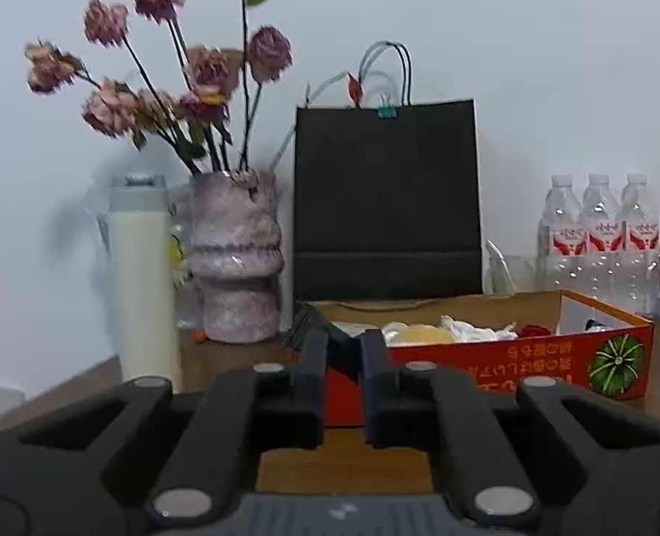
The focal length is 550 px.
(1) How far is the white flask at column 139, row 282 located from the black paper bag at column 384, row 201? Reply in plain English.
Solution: The straight-line distance between the white flask at column 139, row 282 and the black paper bag at column 384, row 201 is 34.5 centimeters.
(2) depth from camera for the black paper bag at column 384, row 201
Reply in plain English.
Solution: The black paper bag at column 384, row 201 lies at roughly 71.8 centimeters from the camera.
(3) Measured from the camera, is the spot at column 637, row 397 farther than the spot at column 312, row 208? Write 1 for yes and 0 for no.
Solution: 0
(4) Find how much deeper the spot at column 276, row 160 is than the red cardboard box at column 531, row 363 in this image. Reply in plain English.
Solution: How much farther the spot at column 276, row 160 is than the red cardboard box at column 531, row 363 from the camera: 35.9 centimeters.
